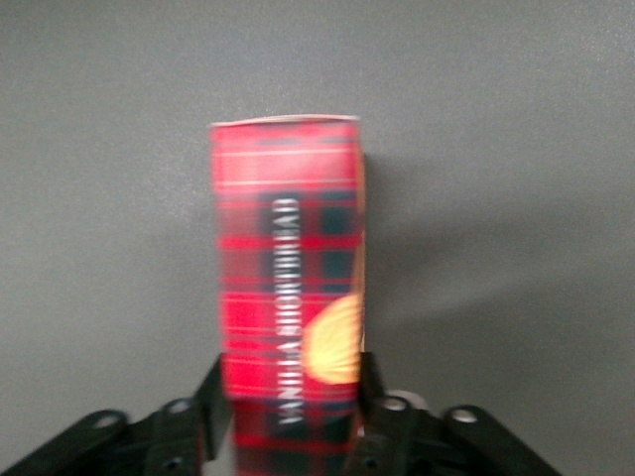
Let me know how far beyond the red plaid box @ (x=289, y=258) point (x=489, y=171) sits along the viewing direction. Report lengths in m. 0.09 m
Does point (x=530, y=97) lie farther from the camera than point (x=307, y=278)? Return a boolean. true
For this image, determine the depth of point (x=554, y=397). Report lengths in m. 0.21 m
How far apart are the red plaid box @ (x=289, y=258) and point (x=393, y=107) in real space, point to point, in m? 0.12 m
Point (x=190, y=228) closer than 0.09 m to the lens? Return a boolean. false
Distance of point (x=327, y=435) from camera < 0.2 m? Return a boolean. true
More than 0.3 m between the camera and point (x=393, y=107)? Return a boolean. false
